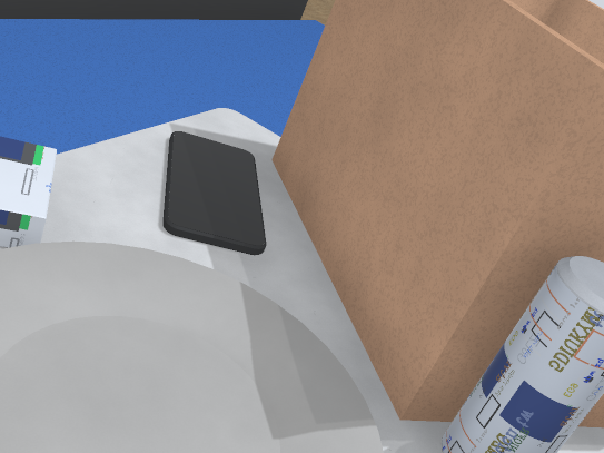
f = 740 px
Is the phone at (213, 195) more remote from the camera than the can at (547, 375)? (yes/no)
Yes
Is the separation between the spot at (273, 312) and the camera under 300 mm? (yes/no)
No
Do you think the spot at (11, 261) or the spot at (2, 389) is closer to the camera?
The spot at (2, 389)
